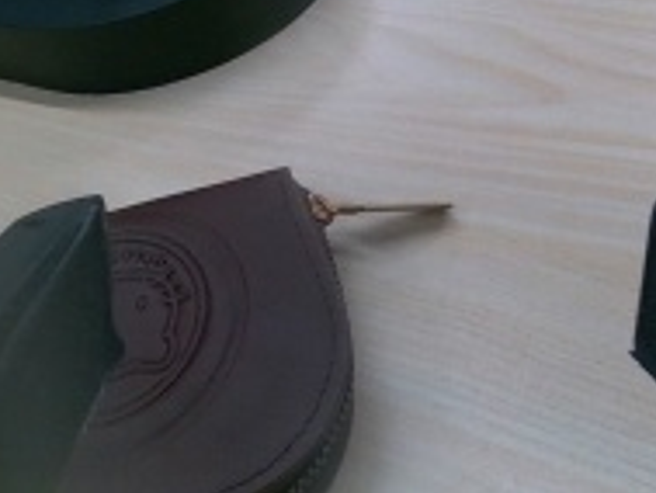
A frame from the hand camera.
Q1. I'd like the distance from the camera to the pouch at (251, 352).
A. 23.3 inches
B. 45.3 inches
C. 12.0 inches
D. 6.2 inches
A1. D

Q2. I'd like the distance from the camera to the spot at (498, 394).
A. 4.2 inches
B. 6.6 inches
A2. B

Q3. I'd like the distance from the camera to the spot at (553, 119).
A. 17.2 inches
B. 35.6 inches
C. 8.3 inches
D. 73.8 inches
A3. C

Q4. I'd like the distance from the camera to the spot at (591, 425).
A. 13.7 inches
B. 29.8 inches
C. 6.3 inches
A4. C

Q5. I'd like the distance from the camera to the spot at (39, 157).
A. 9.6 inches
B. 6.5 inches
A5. A

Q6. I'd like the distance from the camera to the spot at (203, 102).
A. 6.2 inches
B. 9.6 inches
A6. B

